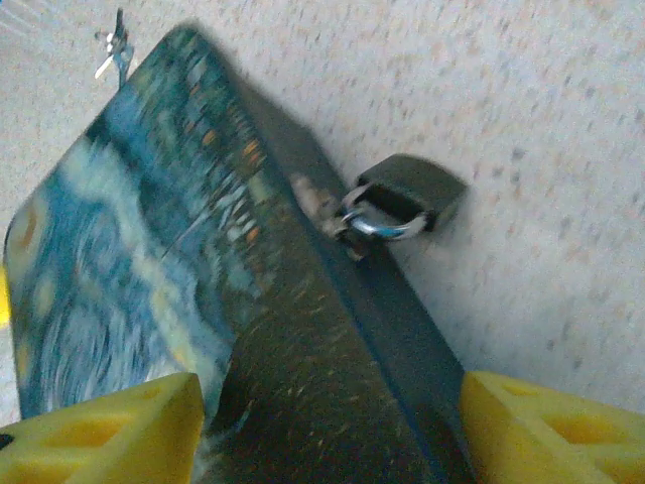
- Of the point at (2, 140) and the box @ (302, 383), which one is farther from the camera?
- The more distant is the point at (2, 140).
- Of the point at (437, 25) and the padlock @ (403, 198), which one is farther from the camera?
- The more distant is the point at (437, 25).
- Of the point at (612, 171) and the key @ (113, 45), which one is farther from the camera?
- The more distant is the key @ (113, 45).
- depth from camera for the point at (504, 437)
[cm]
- 7.1 centimeters from the camera.
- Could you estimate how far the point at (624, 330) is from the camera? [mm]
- The point at (624, 330) sits about 117 millimeters away.
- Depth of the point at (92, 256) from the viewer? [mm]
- Somewhere near 130 millimeters.
